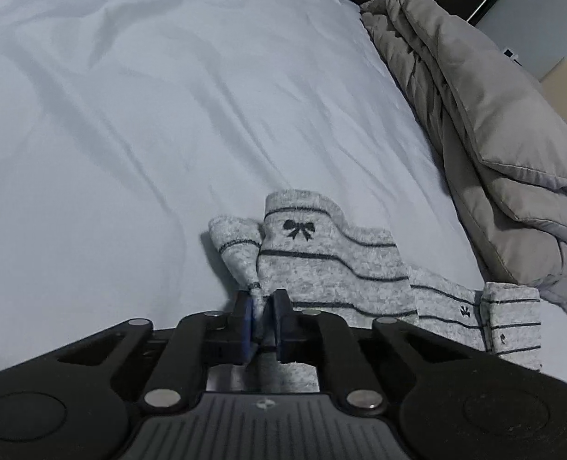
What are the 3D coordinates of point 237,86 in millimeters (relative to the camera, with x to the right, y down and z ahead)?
(-41, -129, 291)

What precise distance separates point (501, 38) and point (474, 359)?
239.2 centimetres

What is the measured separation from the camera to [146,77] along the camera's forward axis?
0.232 metres

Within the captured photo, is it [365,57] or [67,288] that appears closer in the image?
[67,288]

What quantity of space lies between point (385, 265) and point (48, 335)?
0.646ft

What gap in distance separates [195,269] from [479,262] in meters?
0.350

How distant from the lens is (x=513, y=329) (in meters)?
0.285

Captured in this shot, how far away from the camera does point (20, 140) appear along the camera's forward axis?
14.9 cm

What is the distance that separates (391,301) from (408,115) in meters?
0.425

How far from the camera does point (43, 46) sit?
190 millimetres

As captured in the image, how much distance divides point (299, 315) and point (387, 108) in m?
0.454

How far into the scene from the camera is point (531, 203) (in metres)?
0.367

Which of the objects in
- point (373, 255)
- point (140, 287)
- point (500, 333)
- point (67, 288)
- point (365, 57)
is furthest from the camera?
point (365, 57)

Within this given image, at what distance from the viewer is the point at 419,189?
373 mm

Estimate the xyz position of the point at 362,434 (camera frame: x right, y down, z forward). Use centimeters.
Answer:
(1.4, 3.6, 5.2)

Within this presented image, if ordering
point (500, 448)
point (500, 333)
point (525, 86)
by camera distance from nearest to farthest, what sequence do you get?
point (500, 448), point (500, 333), point (525, 86)

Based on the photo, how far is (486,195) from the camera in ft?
1.338

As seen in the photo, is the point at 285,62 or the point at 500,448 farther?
the point at 285,62

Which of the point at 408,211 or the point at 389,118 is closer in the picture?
the point at 408,211

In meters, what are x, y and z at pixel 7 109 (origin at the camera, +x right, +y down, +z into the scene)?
(-0.169, -0.073, 0.151)

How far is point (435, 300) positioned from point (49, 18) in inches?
16.36

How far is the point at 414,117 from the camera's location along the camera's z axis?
54.3 centimetres

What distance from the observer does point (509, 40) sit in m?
1.556
